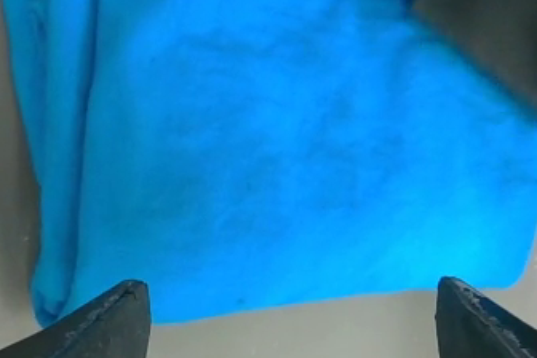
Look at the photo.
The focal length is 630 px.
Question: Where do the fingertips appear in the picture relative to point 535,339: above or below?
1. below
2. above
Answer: 2.

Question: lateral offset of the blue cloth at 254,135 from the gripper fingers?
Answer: left 0.012 meters

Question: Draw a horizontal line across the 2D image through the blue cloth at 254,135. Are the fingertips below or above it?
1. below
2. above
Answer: 1.

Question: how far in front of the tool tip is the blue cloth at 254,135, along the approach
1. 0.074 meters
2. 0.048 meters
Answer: 1.

